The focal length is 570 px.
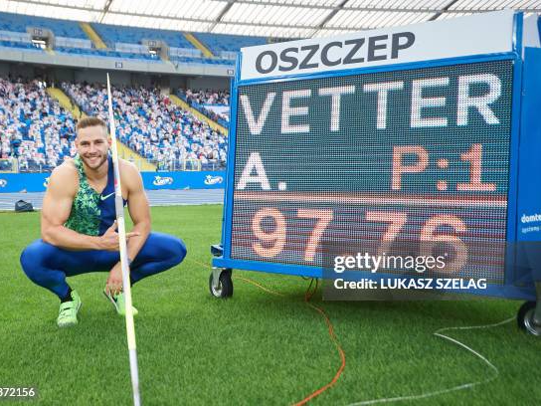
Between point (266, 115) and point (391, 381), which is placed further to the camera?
point (266, 115)

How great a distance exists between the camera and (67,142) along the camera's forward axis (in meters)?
28.5

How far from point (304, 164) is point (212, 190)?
21.7 metres

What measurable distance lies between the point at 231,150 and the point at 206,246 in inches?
157

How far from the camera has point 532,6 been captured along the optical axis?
134ft

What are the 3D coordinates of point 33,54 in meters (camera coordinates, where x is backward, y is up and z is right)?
(-33.96, 8.83, -14.09)

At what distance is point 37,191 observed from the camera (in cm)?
2231

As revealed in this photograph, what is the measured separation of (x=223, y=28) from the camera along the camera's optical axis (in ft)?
147

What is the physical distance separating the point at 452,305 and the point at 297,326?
1.50m

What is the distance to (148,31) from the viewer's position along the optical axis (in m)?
42.4

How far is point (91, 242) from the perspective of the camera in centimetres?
388

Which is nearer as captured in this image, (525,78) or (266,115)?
(525,78)

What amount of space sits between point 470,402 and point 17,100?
1319 inches

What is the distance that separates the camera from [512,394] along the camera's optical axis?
2.64m

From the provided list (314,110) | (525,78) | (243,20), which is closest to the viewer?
(525,78)

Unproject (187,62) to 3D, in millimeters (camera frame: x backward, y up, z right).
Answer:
(-40345, 9920, -5855)

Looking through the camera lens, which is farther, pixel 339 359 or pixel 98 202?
pixel 98 202

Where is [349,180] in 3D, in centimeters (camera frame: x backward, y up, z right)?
(-401, 16, 55)

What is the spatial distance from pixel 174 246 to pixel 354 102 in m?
1.72

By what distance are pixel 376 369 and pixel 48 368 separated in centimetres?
172

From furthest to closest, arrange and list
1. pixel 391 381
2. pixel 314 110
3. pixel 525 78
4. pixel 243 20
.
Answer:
pixel 243 20 > pixel 314 110 > pixel 525 78 > pixel 391 381

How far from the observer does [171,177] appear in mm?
25540

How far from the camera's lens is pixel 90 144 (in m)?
3.88
